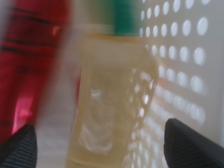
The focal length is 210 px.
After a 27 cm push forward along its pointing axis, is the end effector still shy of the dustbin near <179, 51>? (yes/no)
No.
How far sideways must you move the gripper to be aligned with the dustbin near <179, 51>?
Right 82 mm.
